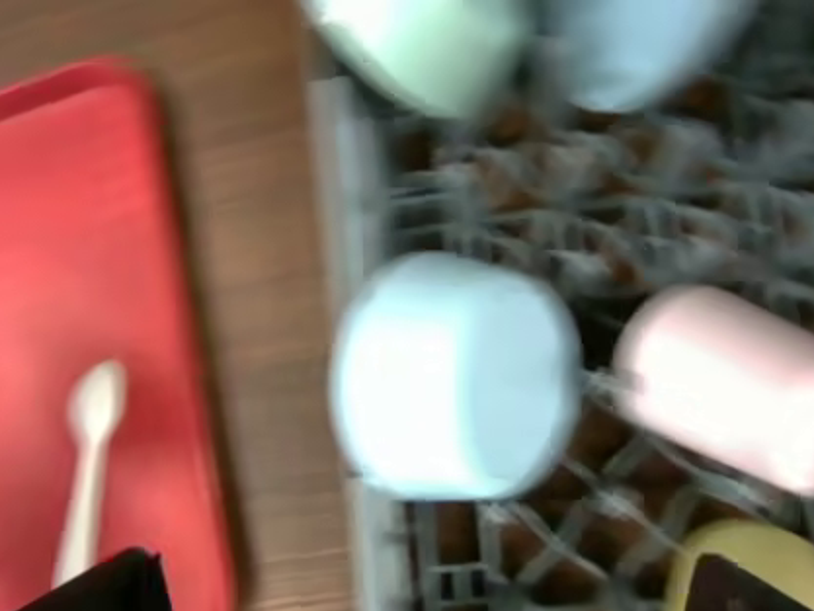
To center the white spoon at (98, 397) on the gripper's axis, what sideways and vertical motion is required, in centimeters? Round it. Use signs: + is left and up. +21, -13
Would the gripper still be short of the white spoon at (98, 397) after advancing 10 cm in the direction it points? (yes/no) yes
